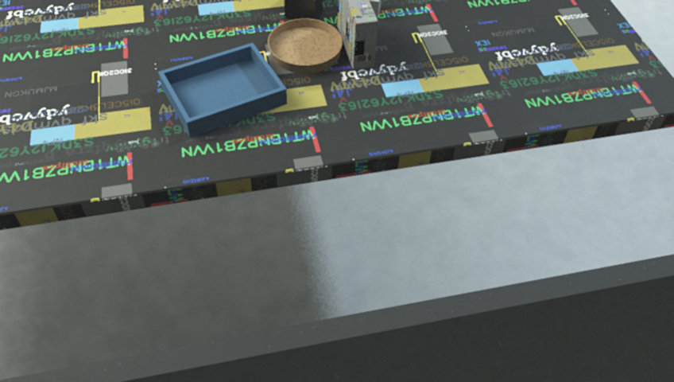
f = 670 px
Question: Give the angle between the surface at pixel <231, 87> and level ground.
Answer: roughly 0°

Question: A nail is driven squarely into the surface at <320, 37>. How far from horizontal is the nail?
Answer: roughly 90°

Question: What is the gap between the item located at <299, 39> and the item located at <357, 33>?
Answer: roughly 0.2 inches

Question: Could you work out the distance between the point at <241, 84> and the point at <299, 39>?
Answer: roughly 5.1 inches

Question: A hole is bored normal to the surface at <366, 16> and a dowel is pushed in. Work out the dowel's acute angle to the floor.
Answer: roughly 90°

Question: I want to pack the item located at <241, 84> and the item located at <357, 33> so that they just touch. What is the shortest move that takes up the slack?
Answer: roughly 4.5 inches

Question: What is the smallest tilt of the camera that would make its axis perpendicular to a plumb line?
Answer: roughly 50°

